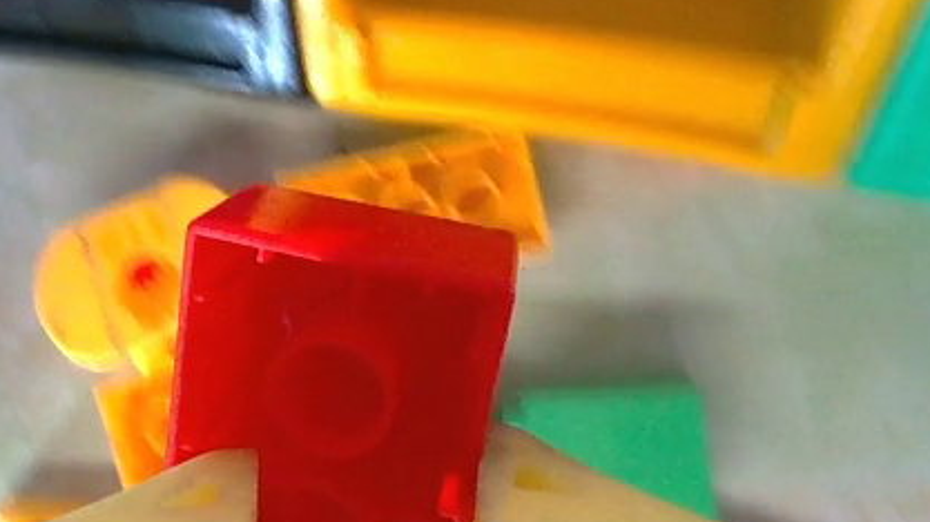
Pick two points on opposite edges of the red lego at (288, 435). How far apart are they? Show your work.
Actual size ≈ 3.0 cm
Opposite edges: (173, 415), (476, 468)
Size in pixels = √((476 − 173)² + (468 − 415)²) = 308 px
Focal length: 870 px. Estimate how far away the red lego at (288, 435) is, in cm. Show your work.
Distance = focal length × actual size ÷ size in pixels = 870 × 3.0 ÷ 308 = 8.5 cm
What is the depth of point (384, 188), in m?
0.223
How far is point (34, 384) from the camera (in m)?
0.265
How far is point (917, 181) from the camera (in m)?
0.177
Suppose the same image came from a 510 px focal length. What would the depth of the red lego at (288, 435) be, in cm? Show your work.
Distance = focal length × actual size ÷ size in pixels = 510 × 3.0 ÷ 308 = 5.0 cm
